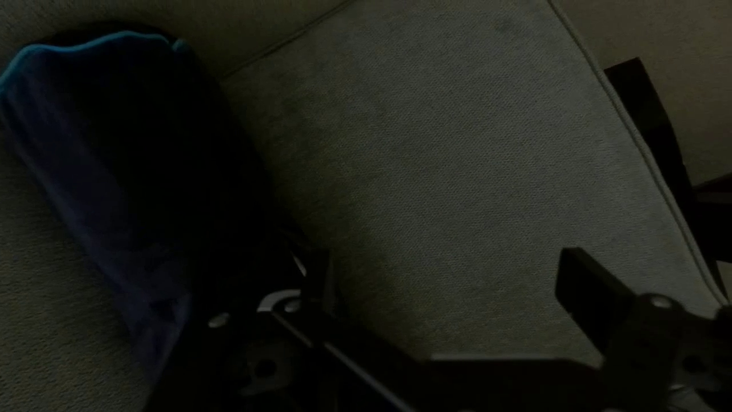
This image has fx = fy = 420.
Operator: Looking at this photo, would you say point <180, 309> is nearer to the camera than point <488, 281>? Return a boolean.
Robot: true
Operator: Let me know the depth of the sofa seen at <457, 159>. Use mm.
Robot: 442 mm
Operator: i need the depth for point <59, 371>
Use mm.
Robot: 303 mm
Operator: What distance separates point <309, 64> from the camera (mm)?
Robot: 453 mm
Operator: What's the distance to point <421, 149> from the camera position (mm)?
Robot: 443 mm
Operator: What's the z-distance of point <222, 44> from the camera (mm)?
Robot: 418 mm
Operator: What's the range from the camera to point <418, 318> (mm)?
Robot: 452 mm
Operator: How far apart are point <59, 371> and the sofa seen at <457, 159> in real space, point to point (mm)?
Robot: 385 mm
